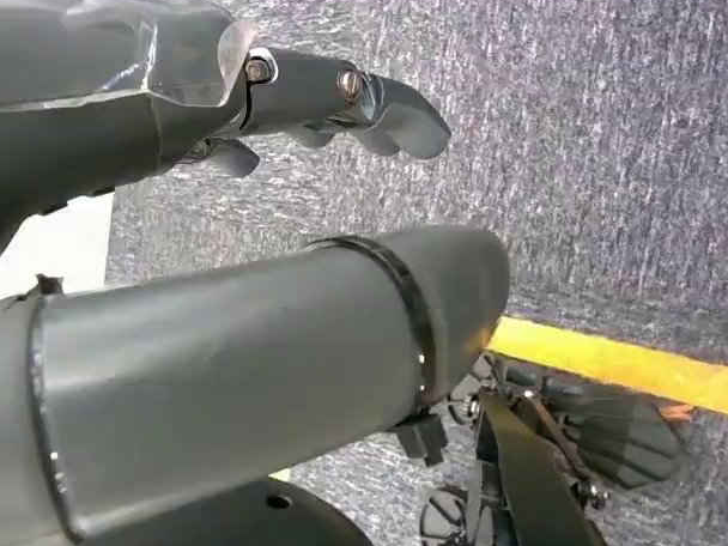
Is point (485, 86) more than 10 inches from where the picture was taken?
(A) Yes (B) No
A
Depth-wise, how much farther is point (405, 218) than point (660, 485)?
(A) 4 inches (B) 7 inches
B
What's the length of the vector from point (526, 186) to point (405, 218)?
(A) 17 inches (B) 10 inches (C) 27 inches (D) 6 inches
D
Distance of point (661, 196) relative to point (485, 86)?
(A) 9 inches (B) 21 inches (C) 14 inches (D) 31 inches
A
